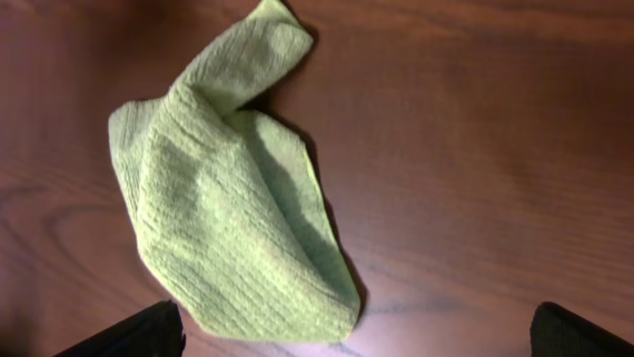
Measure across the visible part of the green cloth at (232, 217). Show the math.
Actual span ≈ 20.2 cm
Edge pixels: (203, 51), (255, 340)
Span in pixels = √((255 - 203)² + (340 - 51)²) = 294 px
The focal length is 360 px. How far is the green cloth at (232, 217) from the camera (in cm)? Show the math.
Depth = focal length × actual span / span in pixels = 360 × 20.2 / 294 = 24.7 cm
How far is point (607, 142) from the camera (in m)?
0.22
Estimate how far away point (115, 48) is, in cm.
34.3
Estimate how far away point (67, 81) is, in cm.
36.1
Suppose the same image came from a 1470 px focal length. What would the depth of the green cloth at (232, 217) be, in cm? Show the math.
Depth = focal length × actual span / span in pixels = 1470 × 20.2 / 294 = 101.0 cm
